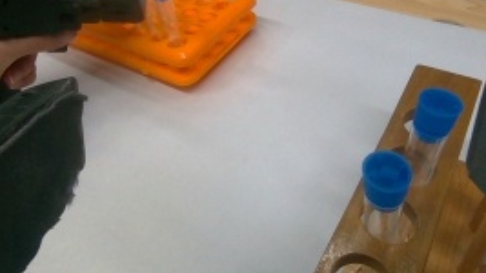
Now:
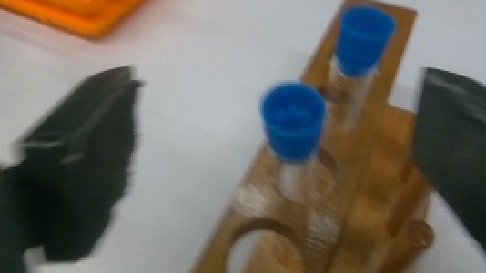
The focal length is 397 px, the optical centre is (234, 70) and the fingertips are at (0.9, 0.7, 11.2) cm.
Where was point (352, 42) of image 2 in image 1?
[427, 118]
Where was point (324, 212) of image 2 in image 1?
[407, 253]
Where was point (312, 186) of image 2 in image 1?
[396, 229]
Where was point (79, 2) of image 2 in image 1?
[176, 59]
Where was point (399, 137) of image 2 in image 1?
[467, 190]
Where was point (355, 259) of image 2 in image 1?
out of view
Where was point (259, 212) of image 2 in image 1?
[352, 248]
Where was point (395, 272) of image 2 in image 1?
out of view
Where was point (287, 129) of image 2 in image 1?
[383, 186]
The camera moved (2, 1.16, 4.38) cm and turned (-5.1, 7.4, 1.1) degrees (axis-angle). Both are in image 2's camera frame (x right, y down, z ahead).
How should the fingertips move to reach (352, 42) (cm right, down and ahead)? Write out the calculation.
Match in image 1: (427, 118)
Lens distortion: small
Corrected for the turn = (427, 118) rotated by (5.1, -7.4, -1.1) degrees = (367, 78)
Parallax in y = 78 - 42 = 36 px
Pixels from centre = 78 - 70 = 8 px
Depth = (focal length * move down - pixels from centre * move ahead) / parallax = (397 * 1.16 - 8 * 4.38) / 36 = (460.52 - 35.04) / 36 = 425.48 / 36 = 11.8 cm
Right of the camera = (x - centre x) * depth / focal length = (352 - 234) * 11.8 / 397 = 3.5 cm
Down from the camera = (y - centre y) * depth / focal length = (42 - 70) * 11.8 / 397 = -0.8 cm
From the fingertips = (right, down, depth) - fingertips = (3.5, -0.8, 11.8) - (0.9, 0.7, 11.2) = (2.6, -1.5, 0.6) cm
If I closed now, would that point be between the fingertips? maybe
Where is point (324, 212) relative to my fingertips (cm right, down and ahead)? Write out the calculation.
Match in image 1: (407, 253)
Lens distortion: small
Corrected for the turn = (407, 253) rotated by (5.1, -7.4, -1.1) degrees = (347, 202)
Parallax in x = 347 - 324 = 23 px
Pixels from centre = 347 - 234 = 113 px
Depth = (focal length * move right - pixels from centre * move ahead) / parallax = (397 * 2 - 113 * 4.38) / 23 = (794 - 494.94) / 23 = 299.06 / 23 = 13.0 cm
Right of the camera = (x - centre x) * depth / focal length = (324 - 234) * 13.0 / 397 = 2.9 cm
Down from the camera = (y - centre y) * depth / focal length = (212 - 70) * 13.0 / 397 = 4.6 cm
From the fingertips = (right, down, depth) - fingertips = (2.9, 4.6, 13.0) - (0.9, 0.7, 11.2) = (2.0, 3.9, 1.8) cm
If I closed now, would that point be between the fingertips? no
